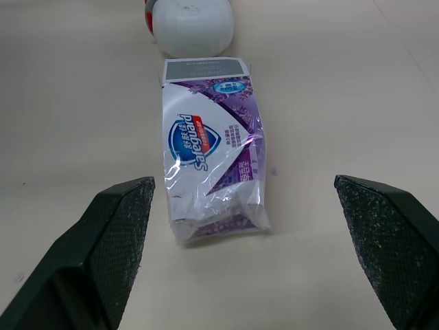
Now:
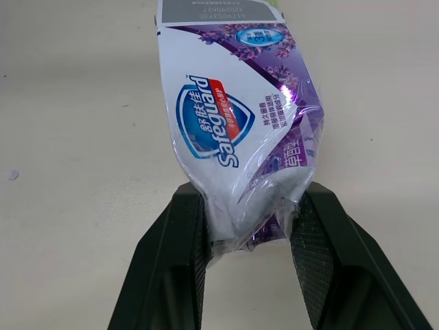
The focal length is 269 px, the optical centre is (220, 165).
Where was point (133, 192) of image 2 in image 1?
hidden
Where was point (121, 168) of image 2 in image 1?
hidden
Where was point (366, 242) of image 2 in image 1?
on the gripper
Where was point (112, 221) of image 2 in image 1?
hidden
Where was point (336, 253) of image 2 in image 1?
on the gripper
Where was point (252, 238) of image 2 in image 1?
on the gripper
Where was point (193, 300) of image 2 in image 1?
on the gripper
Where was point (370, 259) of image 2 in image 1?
on the gripper
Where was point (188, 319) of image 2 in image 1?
on the gripper
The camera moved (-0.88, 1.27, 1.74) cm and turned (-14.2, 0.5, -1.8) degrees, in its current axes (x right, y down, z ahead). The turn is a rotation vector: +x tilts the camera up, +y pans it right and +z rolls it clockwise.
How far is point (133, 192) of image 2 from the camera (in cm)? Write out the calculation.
In image 1: hidden, so can't triangulate
Depth ≈ 12.9 cm
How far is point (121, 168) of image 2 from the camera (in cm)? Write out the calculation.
In image 1: hidden, so can't triangulate
Depth ≈ 13.3 cm
